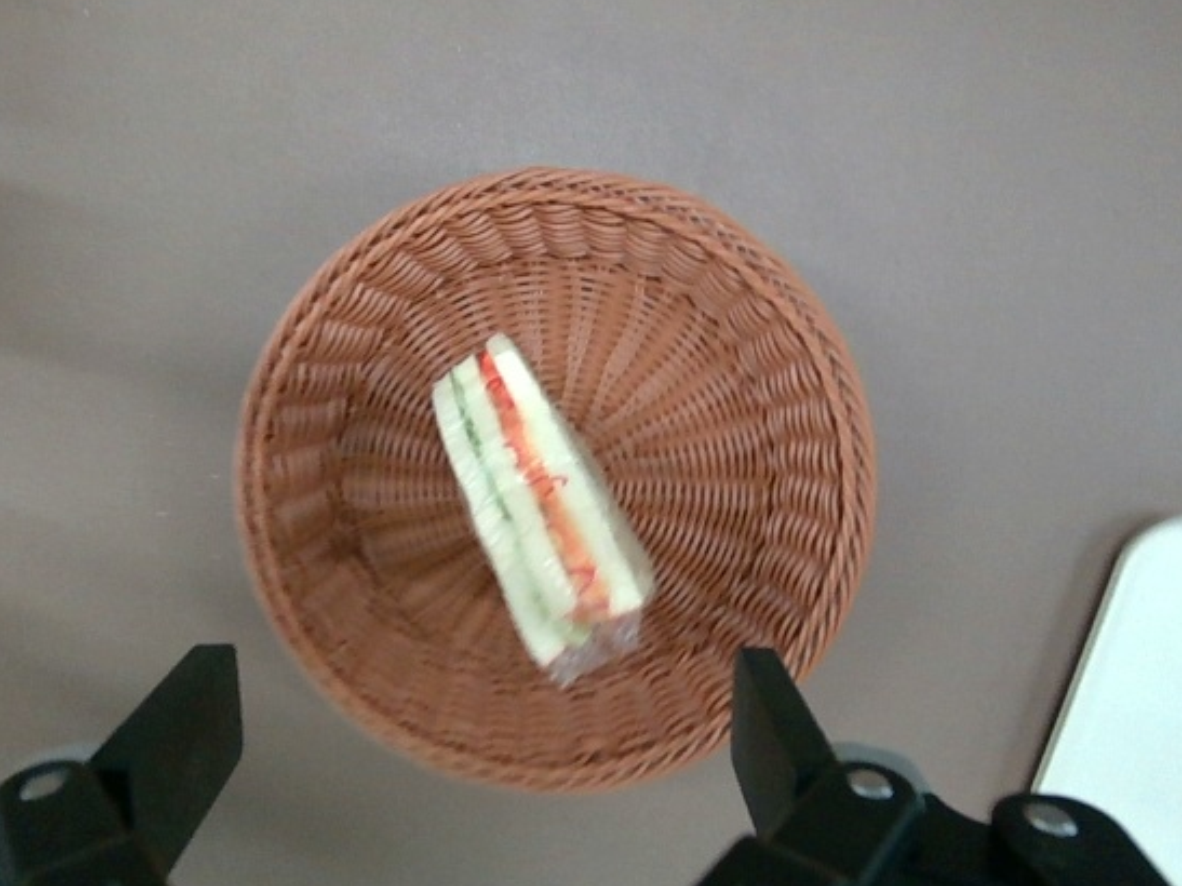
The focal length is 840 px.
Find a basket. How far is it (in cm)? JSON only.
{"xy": [766, 381], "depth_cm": 40.8}
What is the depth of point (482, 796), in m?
0.46
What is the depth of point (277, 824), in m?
0.47
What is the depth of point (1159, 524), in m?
0.43
